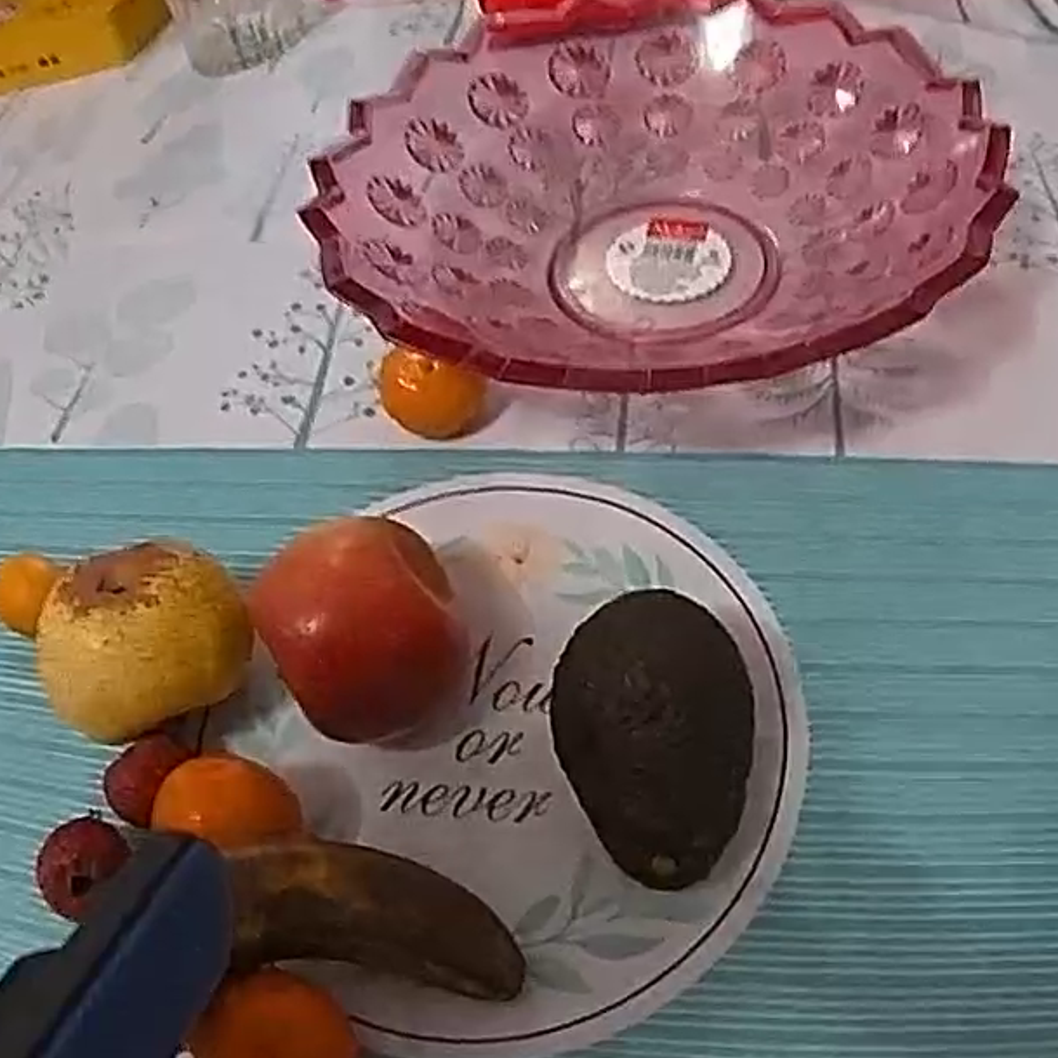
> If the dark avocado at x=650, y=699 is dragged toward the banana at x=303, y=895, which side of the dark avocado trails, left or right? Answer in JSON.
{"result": "right"}
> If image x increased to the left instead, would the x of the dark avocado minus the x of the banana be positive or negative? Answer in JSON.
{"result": "negative"}
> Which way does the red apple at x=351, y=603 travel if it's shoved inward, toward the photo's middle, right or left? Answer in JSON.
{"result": "right"}
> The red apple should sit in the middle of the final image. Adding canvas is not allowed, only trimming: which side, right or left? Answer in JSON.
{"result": "right"}
